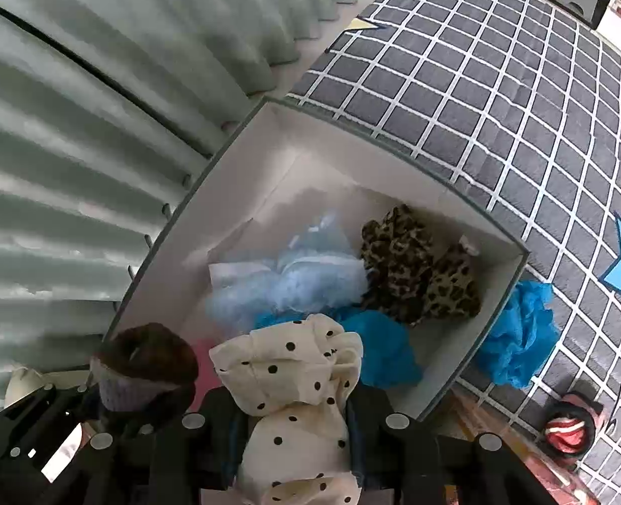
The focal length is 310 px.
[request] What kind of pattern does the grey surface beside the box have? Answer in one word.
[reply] Checked
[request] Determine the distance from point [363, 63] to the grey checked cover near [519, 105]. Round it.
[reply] 18 cm
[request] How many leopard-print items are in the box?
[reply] There is one leopard-print item in the box.
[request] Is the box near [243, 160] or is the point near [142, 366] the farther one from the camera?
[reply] The box
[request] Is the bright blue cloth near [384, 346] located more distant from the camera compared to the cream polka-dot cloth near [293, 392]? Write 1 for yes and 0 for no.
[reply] 1
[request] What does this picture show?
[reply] A black gripper holds a cream cloth with black dots over an open box of soft fabric items, beside a grey checked surface and a pale curtain.
